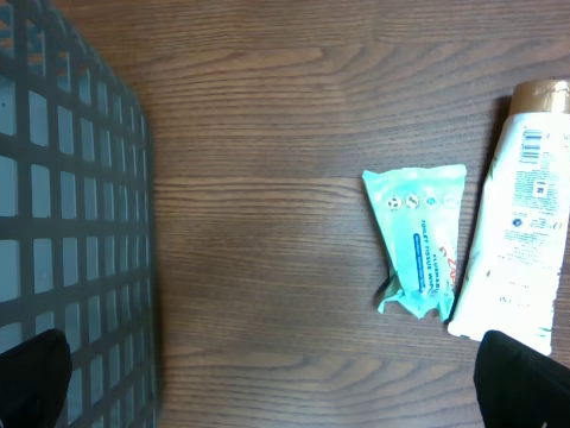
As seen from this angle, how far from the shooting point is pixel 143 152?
13.52 inches

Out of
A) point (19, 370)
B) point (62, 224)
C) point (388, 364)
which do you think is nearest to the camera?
point (19, 370)

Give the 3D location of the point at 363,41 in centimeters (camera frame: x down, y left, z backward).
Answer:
(-15.9, -7.2, -35.8)

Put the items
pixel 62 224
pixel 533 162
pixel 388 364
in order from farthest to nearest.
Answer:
pixel 388 364 > pixel 533 162 > pixel 62 224

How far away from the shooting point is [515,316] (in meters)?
0.314

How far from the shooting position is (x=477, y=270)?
0.324 metres

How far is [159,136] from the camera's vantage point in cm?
37.5

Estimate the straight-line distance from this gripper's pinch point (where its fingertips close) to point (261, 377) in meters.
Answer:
0.289

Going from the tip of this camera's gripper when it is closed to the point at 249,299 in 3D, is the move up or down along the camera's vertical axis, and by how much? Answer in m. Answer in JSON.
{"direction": "down", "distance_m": 0.046}

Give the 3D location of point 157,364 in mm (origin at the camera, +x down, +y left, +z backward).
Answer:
(143, 121, -359)

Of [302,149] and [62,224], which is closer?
[62,224]

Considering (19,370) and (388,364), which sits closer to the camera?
(19,370)

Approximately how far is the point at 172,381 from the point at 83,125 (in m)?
0.256

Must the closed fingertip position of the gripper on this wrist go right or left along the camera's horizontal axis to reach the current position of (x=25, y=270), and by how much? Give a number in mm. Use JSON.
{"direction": "left", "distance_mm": 112}

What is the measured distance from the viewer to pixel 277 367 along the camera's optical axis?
35.7 cm

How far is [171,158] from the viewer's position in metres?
0.373

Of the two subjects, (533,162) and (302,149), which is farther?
(302,149)

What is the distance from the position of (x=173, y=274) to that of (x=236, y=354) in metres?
0.098

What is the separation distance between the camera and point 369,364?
13.72 inches

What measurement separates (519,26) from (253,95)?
9.52 inches

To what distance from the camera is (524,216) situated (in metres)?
0.309

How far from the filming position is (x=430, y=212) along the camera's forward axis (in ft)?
1.042

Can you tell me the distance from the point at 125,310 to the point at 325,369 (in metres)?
0.185

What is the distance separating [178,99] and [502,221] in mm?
309

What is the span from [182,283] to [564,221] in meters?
0.326

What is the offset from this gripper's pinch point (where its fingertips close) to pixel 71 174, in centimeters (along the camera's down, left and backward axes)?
(-5.7, 11.6, -11.9)

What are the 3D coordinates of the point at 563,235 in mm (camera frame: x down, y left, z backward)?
(17, -215, -306)
